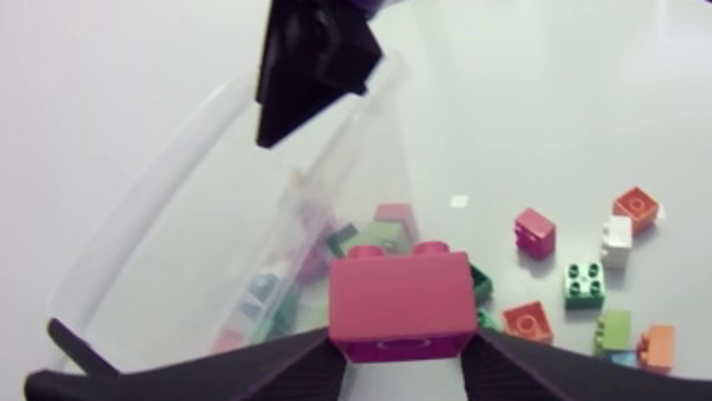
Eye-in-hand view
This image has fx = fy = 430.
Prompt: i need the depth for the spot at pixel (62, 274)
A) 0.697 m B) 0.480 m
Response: B) 0.480 m

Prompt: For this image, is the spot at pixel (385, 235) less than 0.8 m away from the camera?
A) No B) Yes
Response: B) Yes

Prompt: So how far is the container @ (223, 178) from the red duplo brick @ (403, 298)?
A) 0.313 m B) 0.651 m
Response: A) 0.313 m

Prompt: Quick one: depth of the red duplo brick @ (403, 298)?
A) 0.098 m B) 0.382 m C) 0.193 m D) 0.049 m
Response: A) 0.098 m

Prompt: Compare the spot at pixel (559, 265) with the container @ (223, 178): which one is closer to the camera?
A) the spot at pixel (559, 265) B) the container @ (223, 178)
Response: A) the spot at pixel (559, 265)

